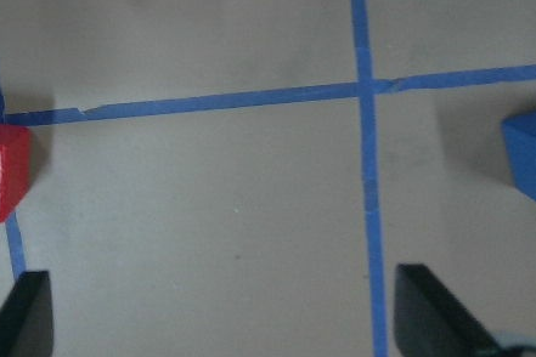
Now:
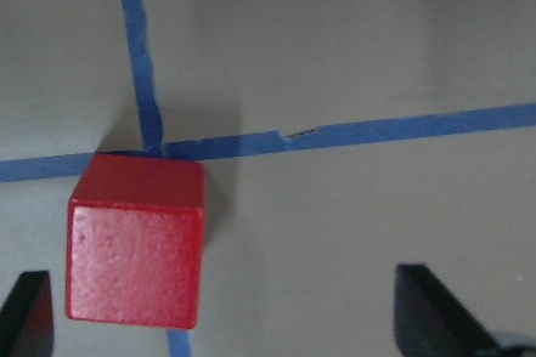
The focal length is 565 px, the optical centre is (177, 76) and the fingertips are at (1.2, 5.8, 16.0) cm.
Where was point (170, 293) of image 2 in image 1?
out of view
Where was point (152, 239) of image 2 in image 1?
out of view
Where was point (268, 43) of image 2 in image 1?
[68, 51]
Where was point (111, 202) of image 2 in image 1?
out of view
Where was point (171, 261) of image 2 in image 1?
out of view
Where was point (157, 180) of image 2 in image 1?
out of view
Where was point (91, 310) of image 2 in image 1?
out of view
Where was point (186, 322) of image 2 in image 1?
out of view
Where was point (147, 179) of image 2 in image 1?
out of view
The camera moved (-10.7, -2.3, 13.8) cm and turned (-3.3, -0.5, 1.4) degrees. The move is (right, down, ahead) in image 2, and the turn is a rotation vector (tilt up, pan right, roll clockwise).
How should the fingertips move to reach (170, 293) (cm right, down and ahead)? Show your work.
Match in image 1: out of view, so can't triangulate
Estimated depth: about 20.7 cm
Right of the camera = (x - centre x) * depth / focal length = (170 - 177) * 20.7 / 565 = -0.3 cm
Down from the camera = (y - centre y) * depth / focal length = (293 - 76) * 20.7 / 565 = 8.0 cm
From the fingertips = (right, down, depth) - fingertips = (-0.3, 8.0, 20.7) - (1.2, 5.8, 16.0) = (-1.5, 2.2, 4.7) cm
Would closing now pinch that exact spot? no
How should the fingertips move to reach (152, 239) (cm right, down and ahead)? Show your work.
Match in image 1: out of view, so can't triangulate
Estimated depth: about 20.3 cm
Right of the camera = (x - centre x) * depth / focal length = (152 - 177) * 20.3 / 565 = -0.9 cm
Down from the camera = (y - centre y) * depth / focal length = (239 - 76) * 20.3 / 565 = 5.9 cm
From the fingertips = (right, down, depth) - fingertips = (-0.9, 5.9, 20.3) - (1.2, 5.8, 16.0) = (-2.1, 0.1, 4.3) cm
Would closing now pinch that exact spot? no
